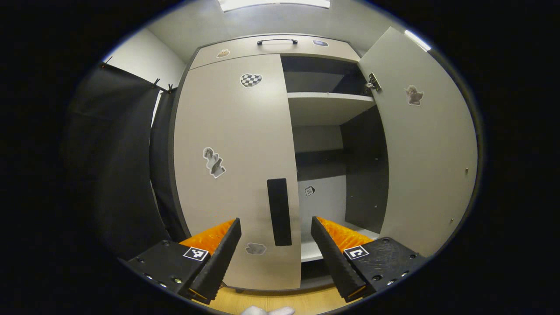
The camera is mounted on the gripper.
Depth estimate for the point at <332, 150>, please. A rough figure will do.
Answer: 55 cm.
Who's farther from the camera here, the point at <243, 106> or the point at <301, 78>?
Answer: The point at <301, 78>.
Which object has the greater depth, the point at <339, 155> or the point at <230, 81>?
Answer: The point at <339, 155>.
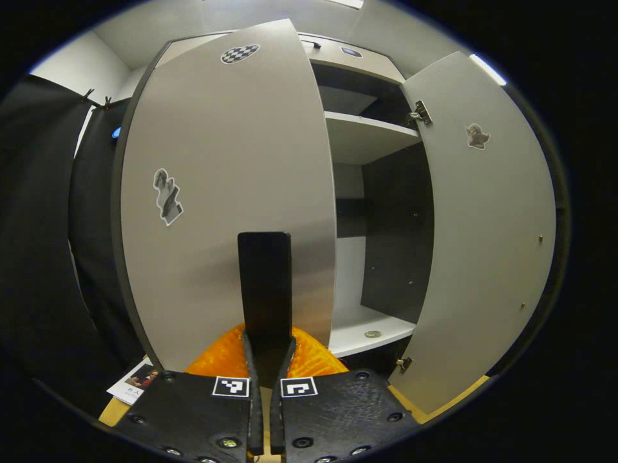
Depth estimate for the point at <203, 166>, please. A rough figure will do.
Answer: 16 cm.
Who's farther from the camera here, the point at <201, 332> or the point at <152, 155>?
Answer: The point at <201, 332>.
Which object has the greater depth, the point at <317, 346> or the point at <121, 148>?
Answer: The point at <121, 148>.
